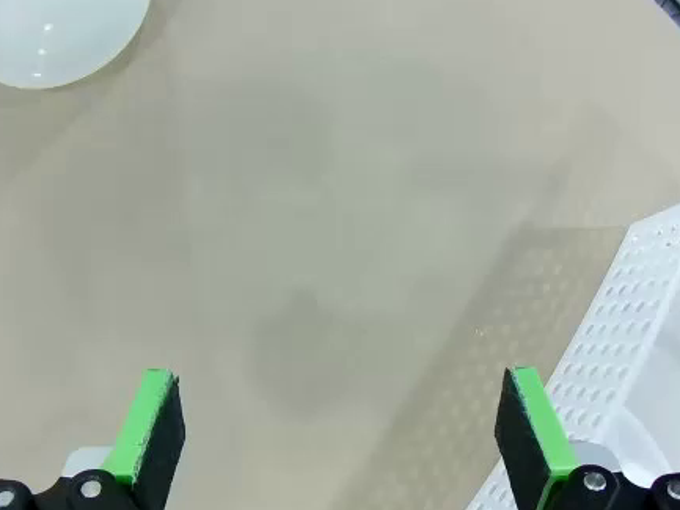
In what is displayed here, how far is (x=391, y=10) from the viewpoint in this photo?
0.284m

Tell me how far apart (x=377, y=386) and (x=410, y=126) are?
5.06 inches

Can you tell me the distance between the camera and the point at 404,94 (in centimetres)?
28.0

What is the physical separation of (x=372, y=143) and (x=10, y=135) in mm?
179

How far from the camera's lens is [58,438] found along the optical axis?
0.232 m

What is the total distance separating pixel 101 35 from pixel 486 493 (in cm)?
28.7

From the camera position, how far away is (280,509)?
0.816 feet

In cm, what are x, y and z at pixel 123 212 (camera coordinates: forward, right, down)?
(24.7, -9.9, -1.9)

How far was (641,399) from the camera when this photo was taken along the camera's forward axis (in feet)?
0.959

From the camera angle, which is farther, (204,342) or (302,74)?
(302,74)

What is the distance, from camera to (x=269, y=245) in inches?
10.23

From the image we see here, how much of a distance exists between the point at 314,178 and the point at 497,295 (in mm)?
108

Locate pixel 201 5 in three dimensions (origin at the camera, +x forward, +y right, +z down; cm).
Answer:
(26.3, -6.9, -12.6)

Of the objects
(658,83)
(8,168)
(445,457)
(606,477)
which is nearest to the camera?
(606,477)

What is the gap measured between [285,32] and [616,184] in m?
0.203

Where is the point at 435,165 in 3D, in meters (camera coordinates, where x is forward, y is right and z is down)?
(0.280, 0.048, -0.044)

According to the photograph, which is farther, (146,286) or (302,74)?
(302,74)

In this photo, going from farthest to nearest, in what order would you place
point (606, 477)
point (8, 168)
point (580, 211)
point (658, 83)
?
1. point (658, 83)
2. point (580, 211)
3. point (8, 168)
4. point (606, 477)

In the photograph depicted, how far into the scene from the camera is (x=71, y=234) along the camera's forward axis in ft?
0.793

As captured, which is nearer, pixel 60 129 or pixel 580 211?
pixel 60 129

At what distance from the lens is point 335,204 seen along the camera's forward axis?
0.878 feet

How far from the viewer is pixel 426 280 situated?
10.75 inches

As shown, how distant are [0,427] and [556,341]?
28.1 cm
